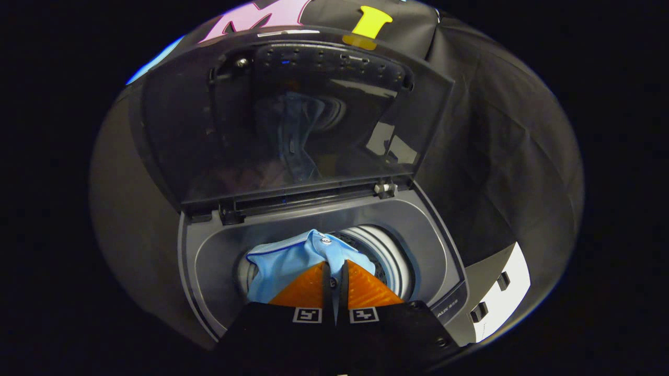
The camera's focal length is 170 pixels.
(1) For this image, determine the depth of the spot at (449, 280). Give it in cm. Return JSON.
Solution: {"estimate_cm": 16.6}
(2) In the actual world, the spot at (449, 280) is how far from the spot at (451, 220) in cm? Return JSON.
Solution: {"estimate_cm": 61.8}
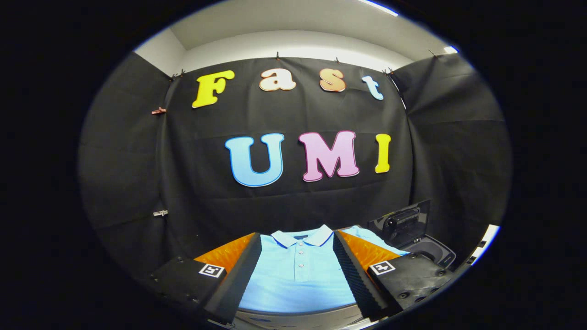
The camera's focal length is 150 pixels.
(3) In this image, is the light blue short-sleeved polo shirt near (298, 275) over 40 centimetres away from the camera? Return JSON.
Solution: {"estimate": false}
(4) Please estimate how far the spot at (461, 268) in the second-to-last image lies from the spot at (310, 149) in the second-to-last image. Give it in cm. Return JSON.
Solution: {"estimate_cm": 26.2}
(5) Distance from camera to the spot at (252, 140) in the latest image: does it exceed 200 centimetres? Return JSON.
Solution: {"estimate": false}
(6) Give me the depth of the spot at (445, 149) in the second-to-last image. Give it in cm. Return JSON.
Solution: {"estimate_cm": 60.9}
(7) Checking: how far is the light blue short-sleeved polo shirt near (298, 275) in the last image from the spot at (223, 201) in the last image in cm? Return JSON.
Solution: {"estimate_cm": 68.3}
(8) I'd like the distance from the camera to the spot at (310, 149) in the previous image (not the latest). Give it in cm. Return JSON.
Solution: {"estimate_cm": 16.4}
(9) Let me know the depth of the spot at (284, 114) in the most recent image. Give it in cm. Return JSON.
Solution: {"estimate_cm": 80.1}
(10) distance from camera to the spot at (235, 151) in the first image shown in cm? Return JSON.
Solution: {"estimate_cm": 13.5}
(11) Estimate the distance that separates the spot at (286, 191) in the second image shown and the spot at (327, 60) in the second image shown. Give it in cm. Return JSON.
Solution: {"estimate_cm": 116.2}
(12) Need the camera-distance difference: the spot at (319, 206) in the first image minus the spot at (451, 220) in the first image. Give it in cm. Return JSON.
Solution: {"estimate_cm": -45.7}
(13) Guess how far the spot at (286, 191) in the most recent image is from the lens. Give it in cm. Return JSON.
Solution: {"estimate_cm": 82.3}
